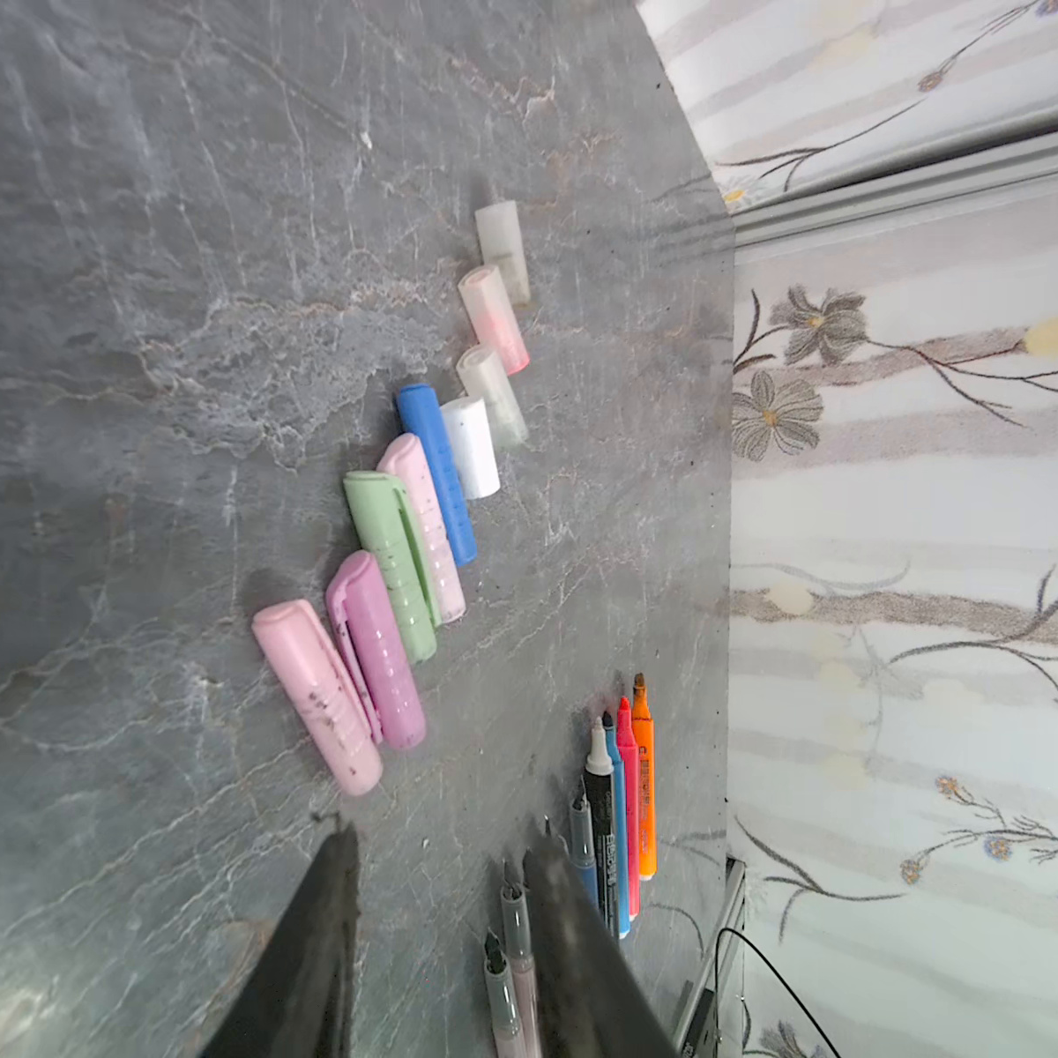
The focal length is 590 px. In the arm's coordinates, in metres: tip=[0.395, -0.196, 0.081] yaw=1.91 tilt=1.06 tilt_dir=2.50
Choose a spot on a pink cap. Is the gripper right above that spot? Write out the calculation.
Pink cap: pixel (316, 707)
Going straight down, the gripper lands at: (199, 772)
Gap right in the picture ≈ 0.024 m
Gap up in the picture ≈ 0.011 m
Picture right, in the arm's axes = (cos(yaw), sin(yaw)) = (cos(1.91), sin(1.91)) = (-0.333, 0.943)
Picture up, in the arm's axes = (-sin(yaw), cos(yaw)) = (-0.943, -0.333)
Move = gap right * picture right + gap up * picture up = 0.024 * (-0.333, 0.943) + 0.011 * (-0.943, -0.333) = (-0.018, 0.019) m
Target = tip + move = (0.395, -0.196) + (-0.018, 0.019) = (0.377, -0.177) m
Distance to move = sqrt((-0.018)^2 + 0.019^2) = 0.026 m
Lined up (within 0.02 m)? 0.026 >= 0.02, so no
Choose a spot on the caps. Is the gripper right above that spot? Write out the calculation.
Caps: pixel (394, 569)
Going straight down, the gripper lands at: (199, 772)
Gap right in the picture ≈ 0.053 m
Gap up in the picture ≈ 0.042 m
Picture right, in the arm's axes = (cos(yaw), sin(yaw)) = (cos(1.91), sin(1.91)) = (-0.333, 0.943)
Picture up, in the arm's axes = (-sin(yaw), cos(yaw)) = (-0.943, -0.333)
Move = gap right * picture right + gap up * picture up = 0.053 * (-0.333, 0.943) + 0.042 * (-0.943, -0.333) = (-0.057, 0.036) m
Target = tip + move = (0.395, -0.196) + (-0.057, 0.036) = (0.338, -0.160) m
Distance to move = sqrt((-0.057)^2 + 0.036^2) = 0.067 m
Lined up (within 0.02 m)? 0.067 >= 0.02, so no
